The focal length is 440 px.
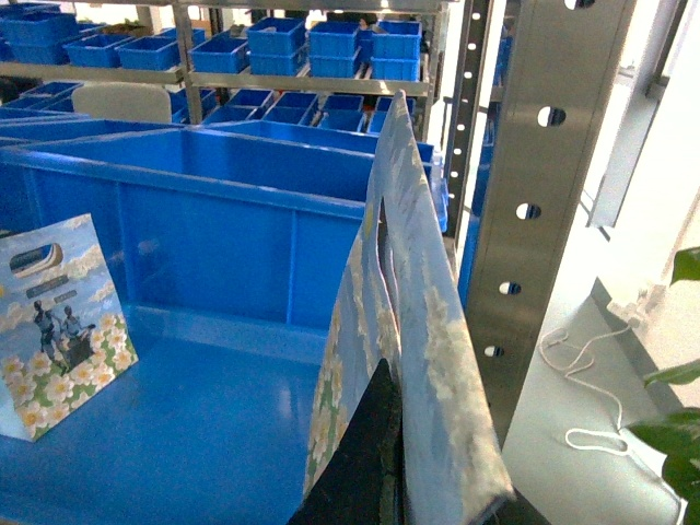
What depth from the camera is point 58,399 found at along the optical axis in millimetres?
363

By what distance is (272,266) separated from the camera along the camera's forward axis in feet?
1.484

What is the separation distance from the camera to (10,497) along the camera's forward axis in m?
0.285

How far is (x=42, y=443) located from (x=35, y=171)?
0.915 ft

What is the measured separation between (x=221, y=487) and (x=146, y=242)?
269mm

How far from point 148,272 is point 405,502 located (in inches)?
18.62

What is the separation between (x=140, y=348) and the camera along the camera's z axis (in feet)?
1.523

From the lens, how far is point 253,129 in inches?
39.66

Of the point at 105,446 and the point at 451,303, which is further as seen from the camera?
the point at 105,446

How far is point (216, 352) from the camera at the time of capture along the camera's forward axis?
18.41 inches

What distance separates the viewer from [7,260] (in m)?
0.327

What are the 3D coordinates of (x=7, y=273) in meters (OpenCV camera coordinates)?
(-0.267, 0.002, 0.328)

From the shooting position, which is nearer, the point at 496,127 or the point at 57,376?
the point at 496,127

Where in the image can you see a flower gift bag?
[411,327]

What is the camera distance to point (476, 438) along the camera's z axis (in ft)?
0.198

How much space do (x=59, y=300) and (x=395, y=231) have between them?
1.191 feet

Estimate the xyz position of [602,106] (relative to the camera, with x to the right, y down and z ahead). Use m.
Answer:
(0.112, -0.077, 0.202)

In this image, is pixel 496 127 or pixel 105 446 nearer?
pixel 496 127
